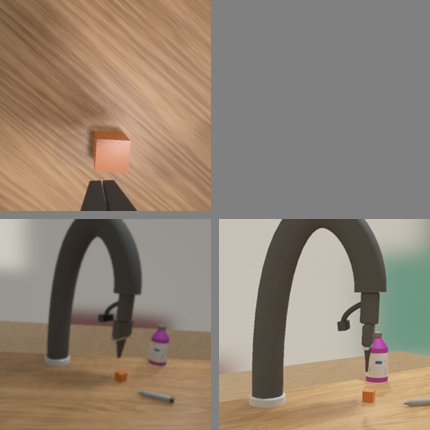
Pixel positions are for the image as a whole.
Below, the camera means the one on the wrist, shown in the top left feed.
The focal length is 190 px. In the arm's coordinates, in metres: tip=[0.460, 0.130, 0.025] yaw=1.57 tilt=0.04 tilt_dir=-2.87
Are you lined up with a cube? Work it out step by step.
Cube: pixel (111, 152)
Where the gripper would land: (94, 142)
Offset right in the picture: about 0.012 m
Offset up in the picture: about 0.000 m
Picture right, in the arm's axes = (cos(yaw), sin(yaw)) = (cos(1.57), sin(1.57)) = (0.001, 1.000)
Picture up, in the arm's axes = (-sin(yaw), cos(yaw)) = (-1.000, 0.001)
Move = offset right * picture right + offset up * picture up = 0.012 * (0.001, 1.000) + 0.000 * (-1.000, 0.001) = (0.000, 0.012) m
Target = tip + move = (0.460, 0.130) + (0.000, 0.012) = (0.460, 0.142) m
Distance to move = sqrt(0.000^2 + 0.012^2) = 0.012 m
Lined up (within 0.02 m)? 0.012 < 0.02, so yes
